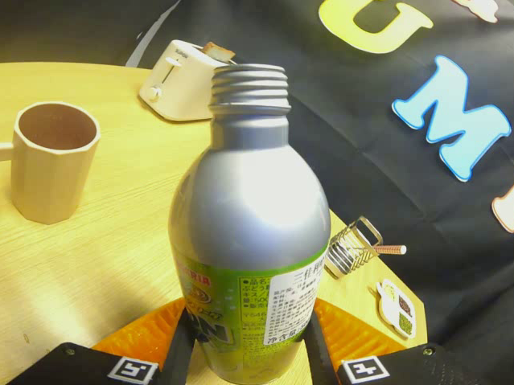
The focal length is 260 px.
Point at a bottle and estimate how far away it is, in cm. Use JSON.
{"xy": [248, 223], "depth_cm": 7.7}
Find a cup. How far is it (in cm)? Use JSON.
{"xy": [51, 188], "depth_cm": 18.9}
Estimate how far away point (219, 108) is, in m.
0.081
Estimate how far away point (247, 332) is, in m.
0.096
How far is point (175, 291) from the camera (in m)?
0.255
